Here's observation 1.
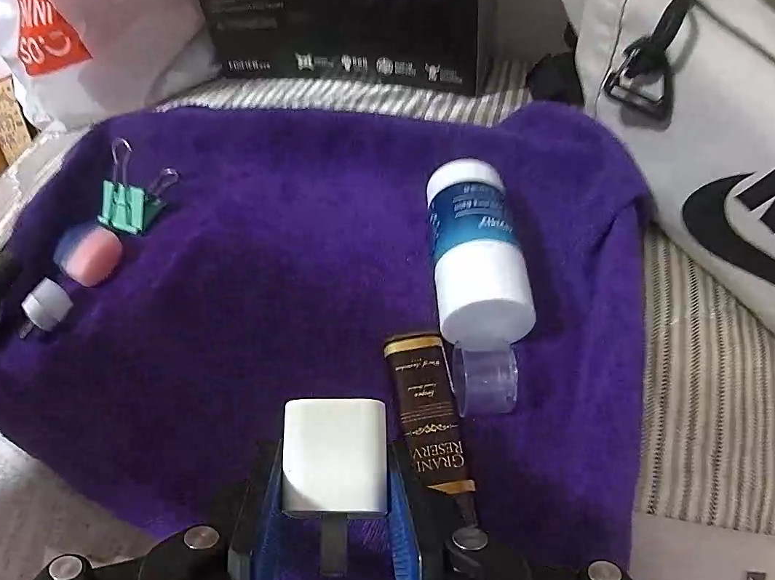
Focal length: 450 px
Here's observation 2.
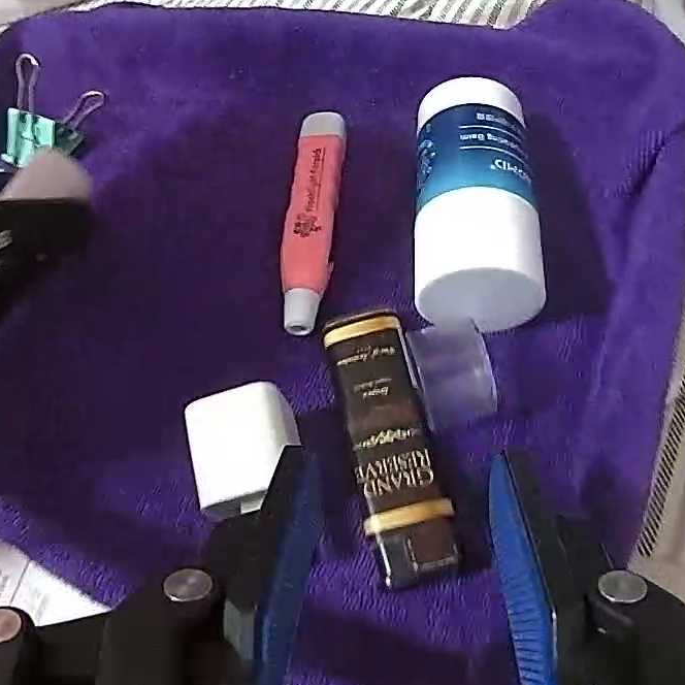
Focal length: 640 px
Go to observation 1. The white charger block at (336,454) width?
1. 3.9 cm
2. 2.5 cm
2.
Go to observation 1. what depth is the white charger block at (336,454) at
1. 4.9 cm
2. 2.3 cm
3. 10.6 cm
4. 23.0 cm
3.
